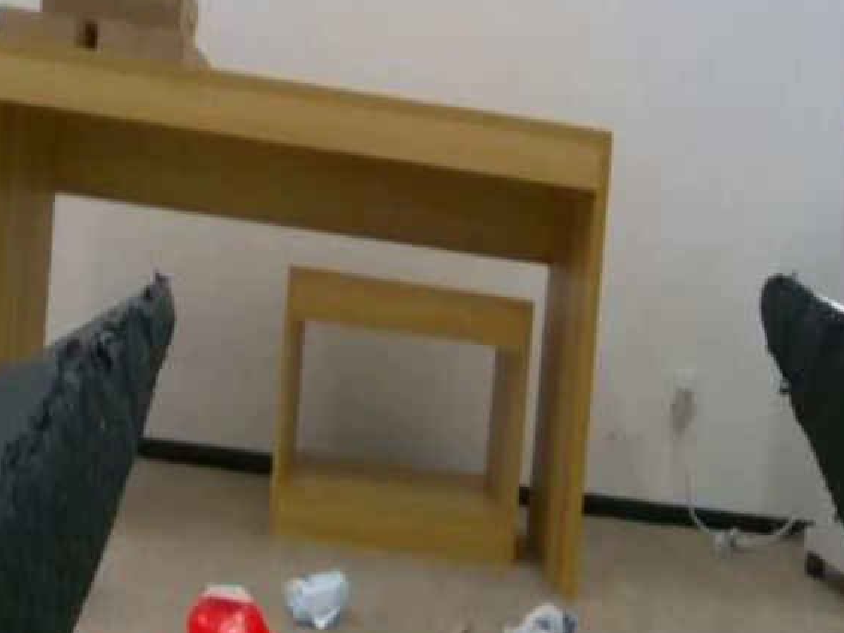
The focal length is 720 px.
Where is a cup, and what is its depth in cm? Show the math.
Pixel: (231, 630)
Edge pixels: (184, 628), (268, 628)
Apparent span = 268 - 184 = 84 px
Real span ≈ 13.0 cm
Distance = focal length · real span / apparent span = 720 · 13.0 / 84 = 111.4 cm
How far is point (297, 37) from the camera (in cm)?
211.5
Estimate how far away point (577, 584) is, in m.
1.637
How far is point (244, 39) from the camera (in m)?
2.107
